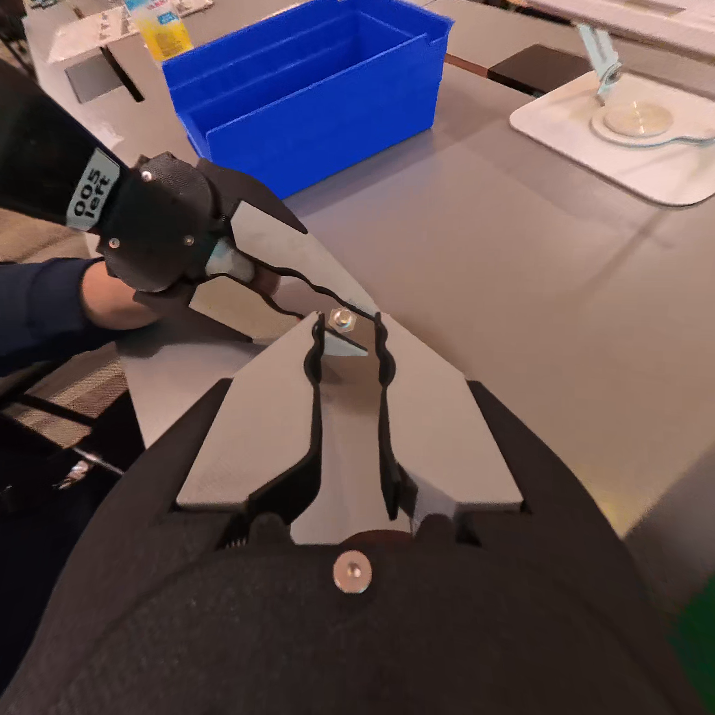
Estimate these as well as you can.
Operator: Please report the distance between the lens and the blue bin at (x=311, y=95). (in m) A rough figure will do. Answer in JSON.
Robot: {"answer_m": 0.31}
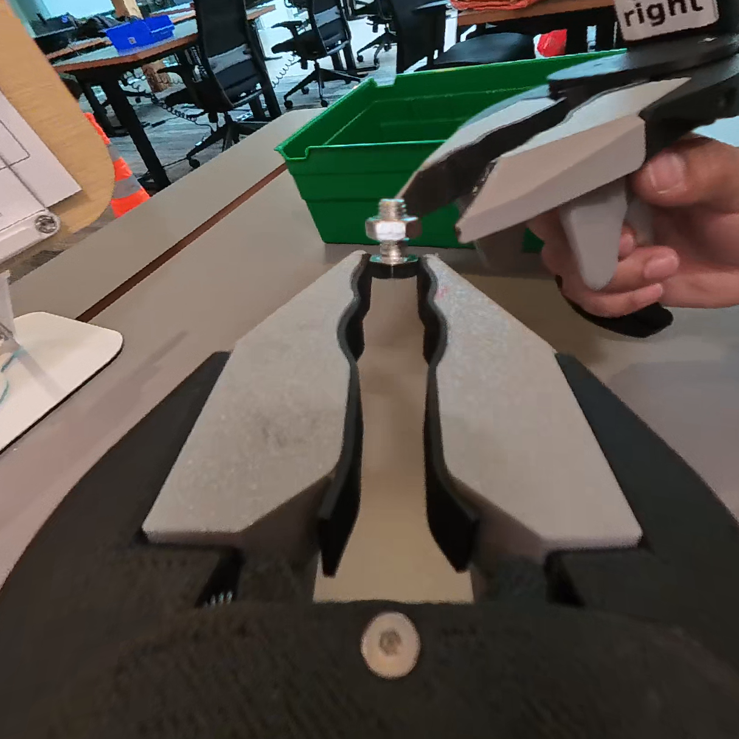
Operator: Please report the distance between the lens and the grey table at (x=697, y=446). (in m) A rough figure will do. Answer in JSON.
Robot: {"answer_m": 0.24}
